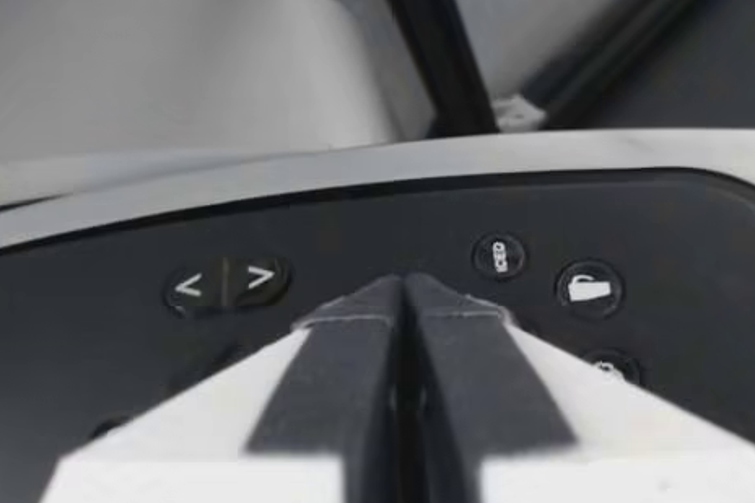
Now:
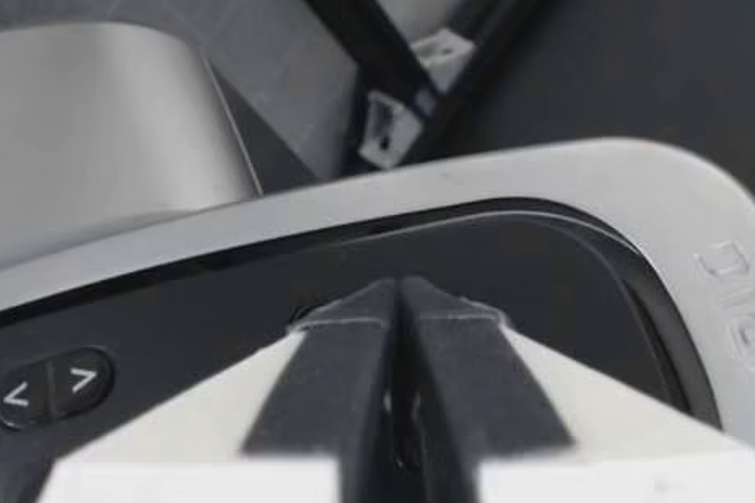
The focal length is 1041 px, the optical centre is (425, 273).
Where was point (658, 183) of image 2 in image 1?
out of view
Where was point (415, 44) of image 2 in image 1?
[493, 101]
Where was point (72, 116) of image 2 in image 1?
[250, 53]
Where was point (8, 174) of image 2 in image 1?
[186, 94]
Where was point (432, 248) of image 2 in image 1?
[621, 200]
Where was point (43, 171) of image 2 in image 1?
[219, 96]
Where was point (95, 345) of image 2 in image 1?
[275, 248]
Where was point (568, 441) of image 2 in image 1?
on the gripper
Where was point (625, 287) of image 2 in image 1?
out of view
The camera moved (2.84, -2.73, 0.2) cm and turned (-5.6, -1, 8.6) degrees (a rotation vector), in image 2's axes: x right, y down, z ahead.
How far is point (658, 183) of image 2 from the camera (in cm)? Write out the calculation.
In image 1: out of view, so can't triangulate
Depth ~ 15.6 cm
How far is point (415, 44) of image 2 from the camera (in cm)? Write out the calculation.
In image 1: (493, 101)
Lens distortion: small
Corrected for the turn = (493, 101) rotated by (5.6, 1, -8.6) degrees = (478, -15)
Disparity in x = 478 - 415 = 63 px
Pixels from centre = 478 - 425 = 53 px
Depth = (focal length * move right - pixels from centre * move ahead) / disparity = (1041 * 2.84 - 53 * 0.2) / 63 = (2956.44 - 10.6) / 63 = 2945.84 / 63 = 46.8 cm
